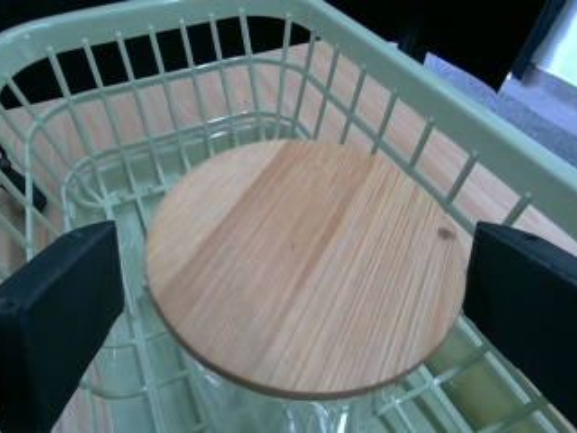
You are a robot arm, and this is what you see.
Q1. What's the actual width across the wooden lid? Tell me briefly.
A1. I'd say 6.6 cm.

Q2. How long would a straight line from the basket seen at (157, 107) to the wooden lid seen at (307, 264) be? Tell me briefly.
A2. 42.0 cm or so.

